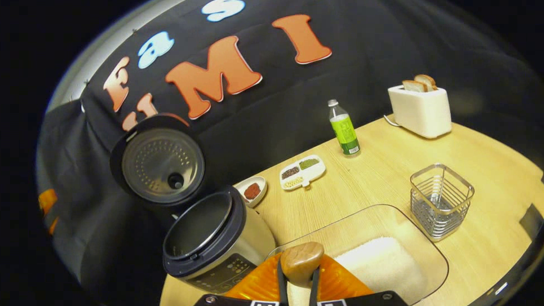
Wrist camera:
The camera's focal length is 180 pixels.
In three-dimensional space, how far apart are the open silver rice cooker at [211, 243] and the brown wooden spoon at [301, 261]?
=> 0.205 meters
So how far away from us is the brown wooden spoon at [301, 261] in this picture?
=> 0.095 meters
Find the distance between the open silver rice cooker at [211, 243] and the camera.
=> 0.240 meters
Does the spot at pixel [288, 83] fall at a range of less than 0.9 meters from the camera?
=> yes
The spot at pixel [316, 132] is how far from the camera?
=> 0.774 meters
Can you tell how far the spot at pixel [225, 146] is from the camera?
=> 0.820 meters
What's the difference between how far the spot at pixel [220, 171] is and how far the spot at pixel [383, 81] is from the camera?
=> 0.237 meters
what depth is the spot at pixel [221, 84] at
=> 0.694 meters
